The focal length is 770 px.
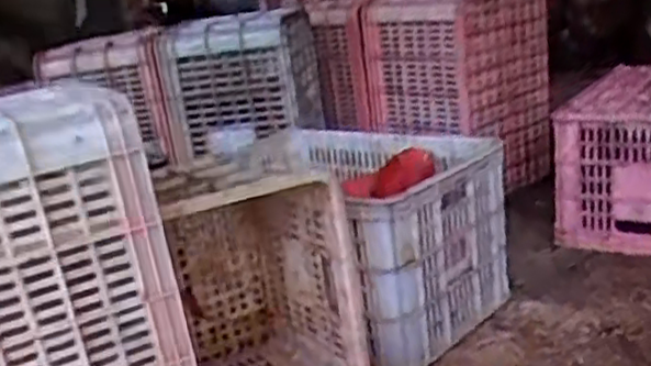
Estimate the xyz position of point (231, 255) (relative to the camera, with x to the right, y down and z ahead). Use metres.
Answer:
(-0.152, 0.117, 1.229)

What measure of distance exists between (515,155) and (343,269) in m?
1.013

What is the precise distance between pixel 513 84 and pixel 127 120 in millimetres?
1225

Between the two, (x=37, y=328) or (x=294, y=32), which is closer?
(x=37, y=328)

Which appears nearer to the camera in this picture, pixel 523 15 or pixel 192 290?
pixel 192 290

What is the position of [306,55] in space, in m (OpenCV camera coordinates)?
(-0.043, -0.295, 1.804)

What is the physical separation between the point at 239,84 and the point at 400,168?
478 mm

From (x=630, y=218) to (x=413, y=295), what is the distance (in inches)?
22.38

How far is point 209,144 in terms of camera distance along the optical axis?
1751mm

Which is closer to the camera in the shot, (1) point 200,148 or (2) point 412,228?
(2) point 412,228

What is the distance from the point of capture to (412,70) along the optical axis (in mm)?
1809

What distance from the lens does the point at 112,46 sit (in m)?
1.785

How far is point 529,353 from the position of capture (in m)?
1.192

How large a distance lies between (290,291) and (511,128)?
0.886 meters

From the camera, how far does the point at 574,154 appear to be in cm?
148.6

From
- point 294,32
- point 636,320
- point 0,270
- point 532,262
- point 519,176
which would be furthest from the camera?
point 519,176

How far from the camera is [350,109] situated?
2028 millimetres

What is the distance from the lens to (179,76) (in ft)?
5.592

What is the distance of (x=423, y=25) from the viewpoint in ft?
5.824

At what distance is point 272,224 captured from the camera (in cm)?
122.5

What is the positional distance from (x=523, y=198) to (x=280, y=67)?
0.689m

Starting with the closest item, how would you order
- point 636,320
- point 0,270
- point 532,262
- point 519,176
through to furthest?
point 0,270, point 636,320, point 532,262, point 519,176

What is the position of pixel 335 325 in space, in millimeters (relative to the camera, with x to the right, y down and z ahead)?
(14, 201, 1068)
